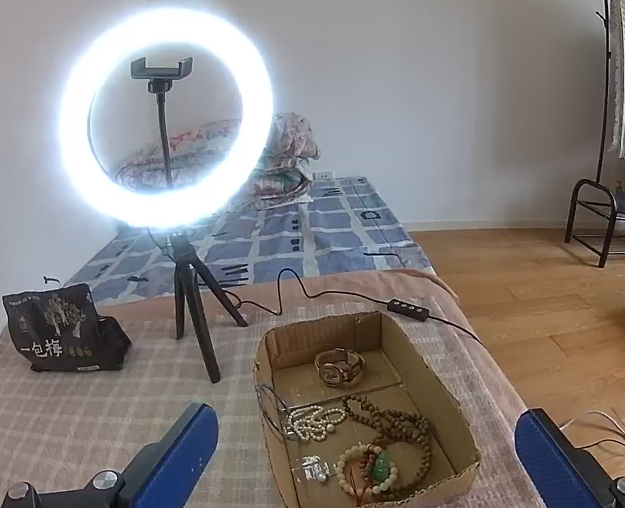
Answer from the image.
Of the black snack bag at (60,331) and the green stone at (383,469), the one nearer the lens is the green stone.
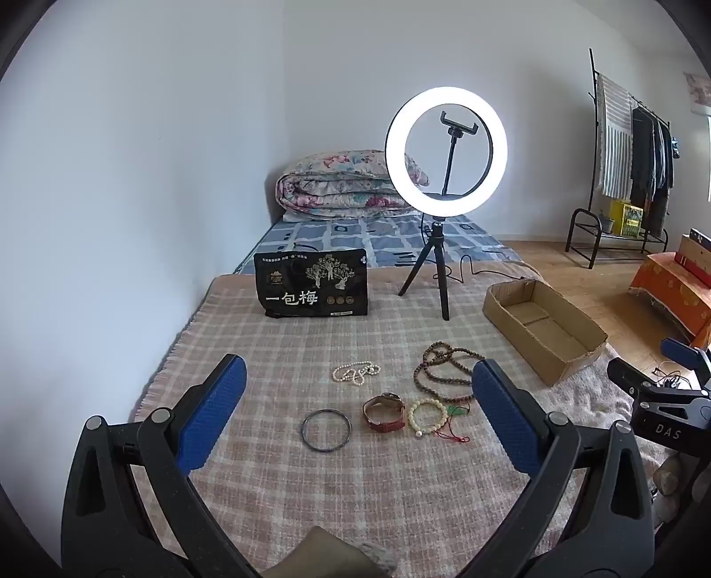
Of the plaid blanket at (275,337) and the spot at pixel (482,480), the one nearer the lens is the spot at pixel (482,480).
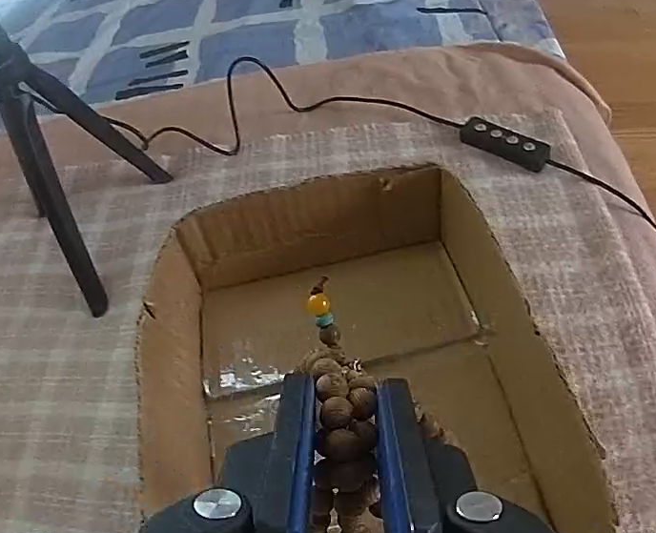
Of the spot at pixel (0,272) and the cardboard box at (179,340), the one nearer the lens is the cardboard box at (179,340).
